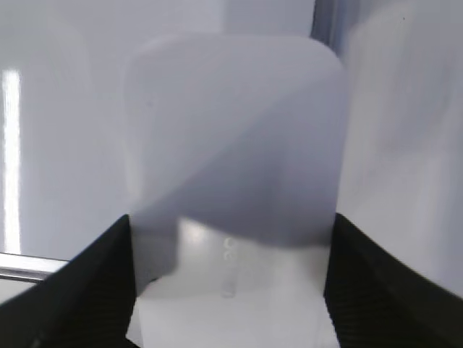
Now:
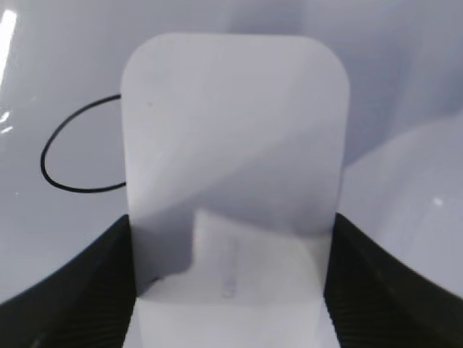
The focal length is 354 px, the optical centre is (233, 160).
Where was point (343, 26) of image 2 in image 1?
out of view
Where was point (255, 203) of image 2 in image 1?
out of view
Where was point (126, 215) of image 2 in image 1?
on the gripper
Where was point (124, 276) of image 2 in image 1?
on the gripper
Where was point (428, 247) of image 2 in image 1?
out of view
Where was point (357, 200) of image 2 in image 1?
out of view
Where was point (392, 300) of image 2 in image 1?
on the gripper
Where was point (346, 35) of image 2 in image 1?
out of view
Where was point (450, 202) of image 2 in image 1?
out of view
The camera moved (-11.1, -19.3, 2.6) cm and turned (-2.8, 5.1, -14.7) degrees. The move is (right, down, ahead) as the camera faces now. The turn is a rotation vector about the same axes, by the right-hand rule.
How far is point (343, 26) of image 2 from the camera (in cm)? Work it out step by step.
Match in image 1: out of view, so can't triangulate
Depth by eye: about 14.9 cm
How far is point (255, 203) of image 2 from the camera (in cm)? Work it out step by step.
Match in image 1: out of view, so can't triangulate
Depth by eye: about 10.3 cm
